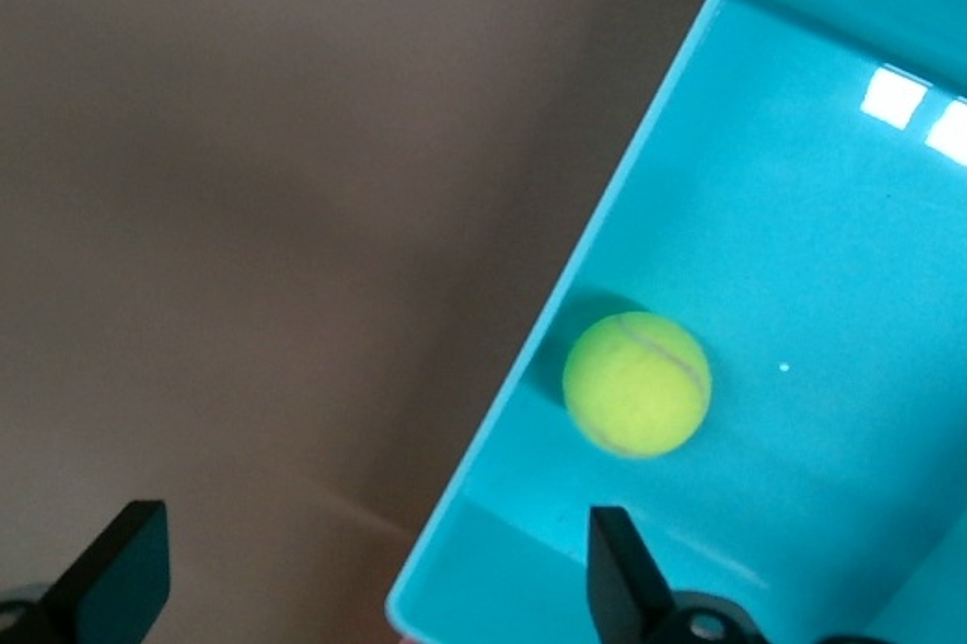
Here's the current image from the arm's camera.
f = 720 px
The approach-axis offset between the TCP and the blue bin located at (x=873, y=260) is 16.2 cm.
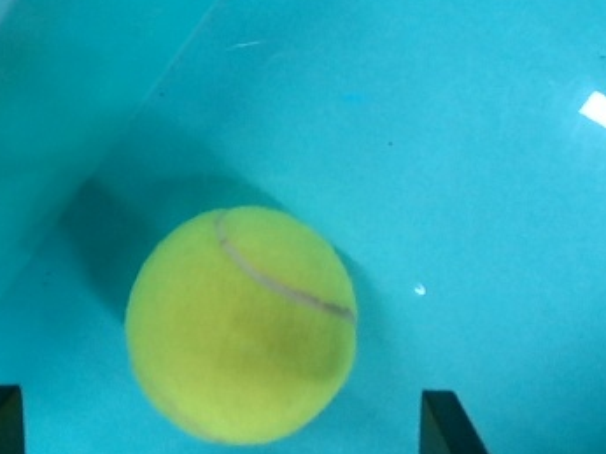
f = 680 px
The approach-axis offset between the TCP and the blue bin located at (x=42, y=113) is 1.4 cm.
